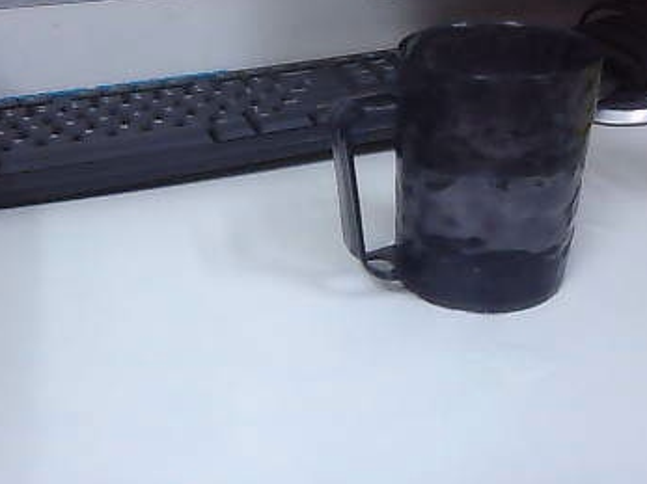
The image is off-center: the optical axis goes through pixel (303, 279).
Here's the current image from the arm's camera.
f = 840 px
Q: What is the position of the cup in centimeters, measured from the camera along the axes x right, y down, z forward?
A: (7.1, -4.2, 31.2)
